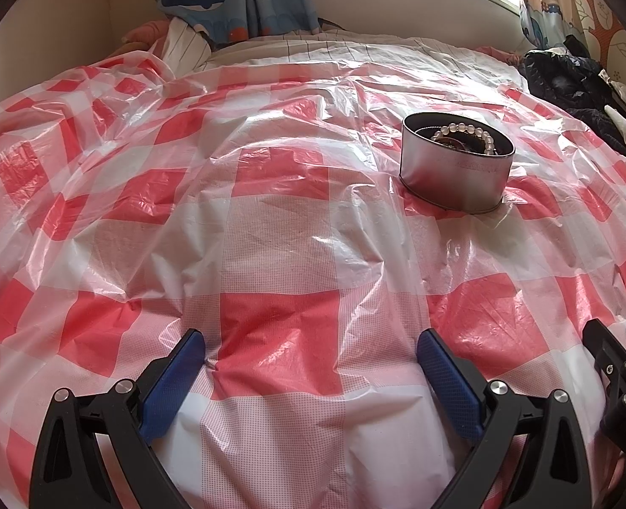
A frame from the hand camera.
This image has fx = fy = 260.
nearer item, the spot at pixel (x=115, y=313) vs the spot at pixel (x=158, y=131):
the spot at pixel (x=115, y=313)
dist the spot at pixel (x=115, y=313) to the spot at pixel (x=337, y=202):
14.6 cm
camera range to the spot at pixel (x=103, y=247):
13.4 cm
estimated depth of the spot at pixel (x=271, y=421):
7.9 cm
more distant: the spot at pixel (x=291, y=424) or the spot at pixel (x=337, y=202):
the spot at pixel (x=337, y=202)
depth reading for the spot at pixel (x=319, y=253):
12.9 cm
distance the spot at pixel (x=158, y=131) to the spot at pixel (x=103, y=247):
15.3 cm
